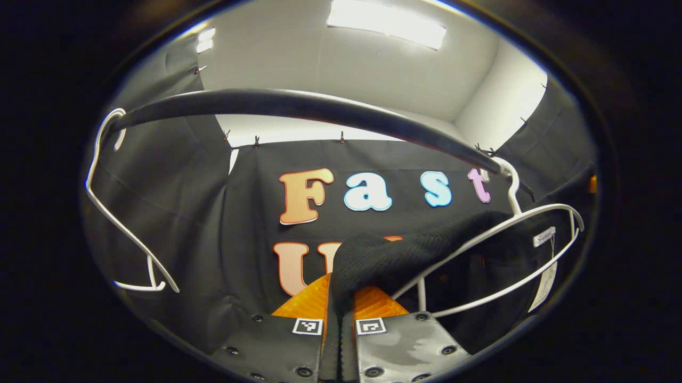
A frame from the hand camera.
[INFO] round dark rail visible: Yes
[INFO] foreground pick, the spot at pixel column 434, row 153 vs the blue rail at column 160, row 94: Can't see any blue rail
